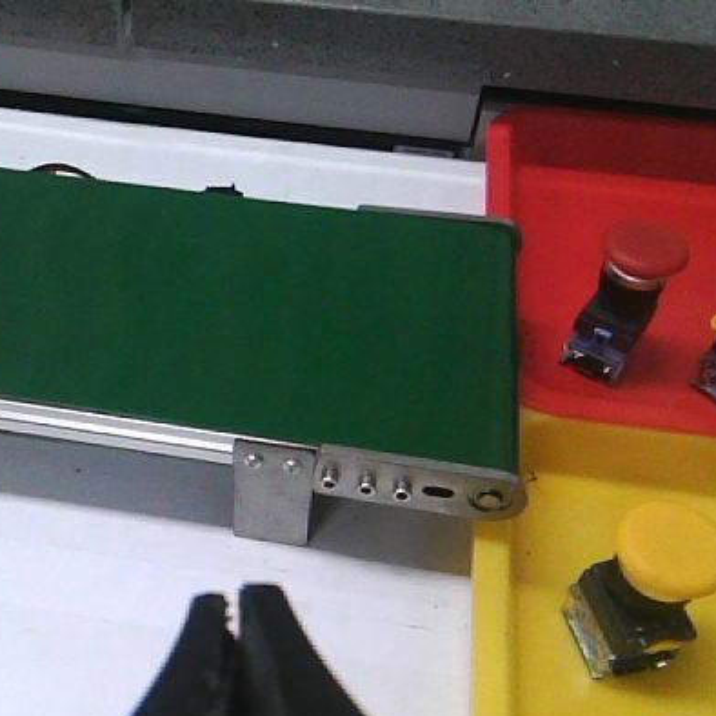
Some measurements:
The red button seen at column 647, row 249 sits 0.362 meters from the gripper's fingertips.
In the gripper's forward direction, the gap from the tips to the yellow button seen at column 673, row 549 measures 0.177 meters.
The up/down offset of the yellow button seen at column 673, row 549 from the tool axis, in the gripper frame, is 0.081 meters down.
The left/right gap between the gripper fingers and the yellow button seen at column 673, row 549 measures 0.148 meters to the right.
